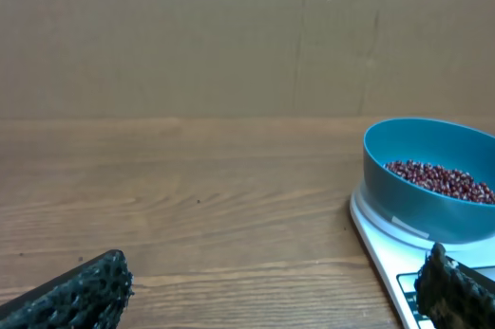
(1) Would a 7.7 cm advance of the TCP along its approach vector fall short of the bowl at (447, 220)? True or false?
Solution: true
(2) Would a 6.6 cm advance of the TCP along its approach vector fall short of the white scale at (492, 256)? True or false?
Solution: true
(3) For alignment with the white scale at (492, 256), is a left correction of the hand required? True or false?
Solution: false
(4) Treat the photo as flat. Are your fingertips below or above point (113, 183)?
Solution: below
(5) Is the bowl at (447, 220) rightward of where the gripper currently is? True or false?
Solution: true
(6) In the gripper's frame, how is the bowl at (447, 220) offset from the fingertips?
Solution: right 14.0 cm, down 8.8 cm and forward 13.9 cm
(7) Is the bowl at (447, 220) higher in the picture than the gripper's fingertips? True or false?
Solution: true
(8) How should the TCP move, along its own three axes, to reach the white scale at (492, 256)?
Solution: right 20.8 cm, down 14.7 cm and forward 15.9 cm
